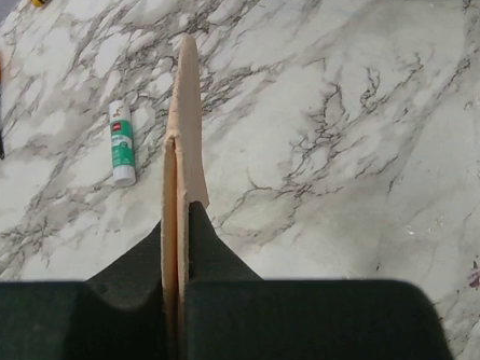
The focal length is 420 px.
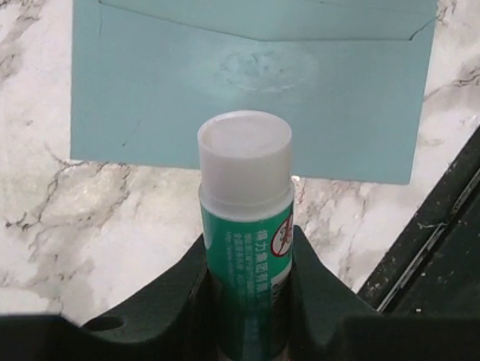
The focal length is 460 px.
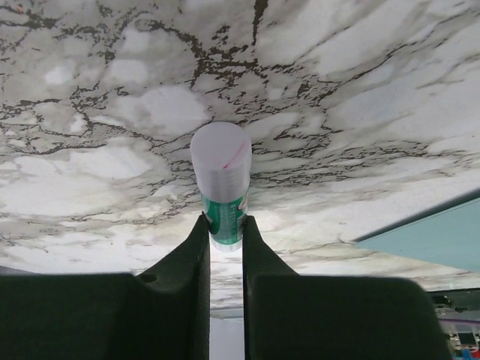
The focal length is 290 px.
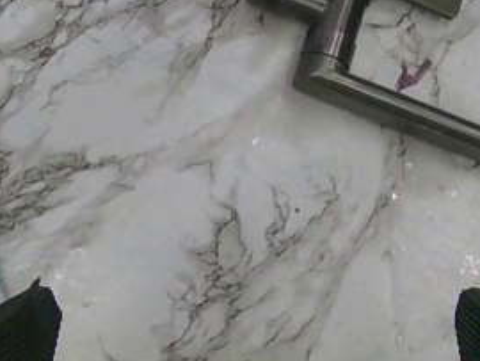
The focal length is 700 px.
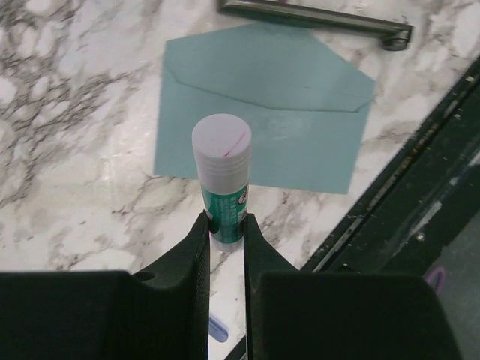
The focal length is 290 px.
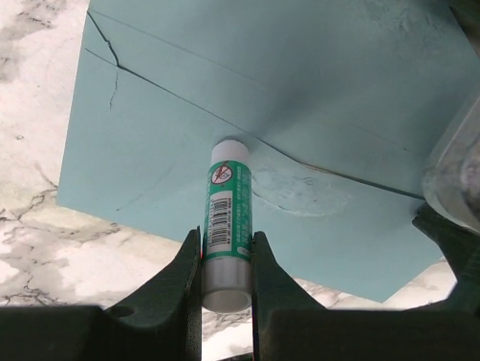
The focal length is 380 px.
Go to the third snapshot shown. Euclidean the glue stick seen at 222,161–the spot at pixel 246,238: 0.036 m
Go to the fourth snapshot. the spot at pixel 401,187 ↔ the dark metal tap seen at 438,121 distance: 0.041 m
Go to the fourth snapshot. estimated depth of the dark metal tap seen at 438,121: 0.357 m
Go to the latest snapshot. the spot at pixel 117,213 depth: 0.211 m
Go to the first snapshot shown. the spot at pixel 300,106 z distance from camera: 0.322 m
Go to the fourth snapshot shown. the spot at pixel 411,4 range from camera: 0.394 m
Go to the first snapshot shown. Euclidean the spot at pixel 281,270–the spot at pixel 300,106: 0.121 m
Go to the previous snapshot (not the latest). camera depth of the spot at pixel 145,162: 0.297 m
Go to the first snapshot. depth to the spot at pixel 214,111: 0.357 m
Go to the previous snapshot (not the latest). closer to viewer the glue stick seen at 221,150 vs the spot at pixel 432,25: the glue stick seen at 221,150
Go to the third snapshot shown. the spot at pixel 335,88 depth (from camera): 0.086 m
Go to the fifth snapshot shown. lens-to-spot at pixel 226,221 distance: 0.131 m
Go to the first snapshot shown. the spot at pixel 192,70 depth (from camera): 0.151 m
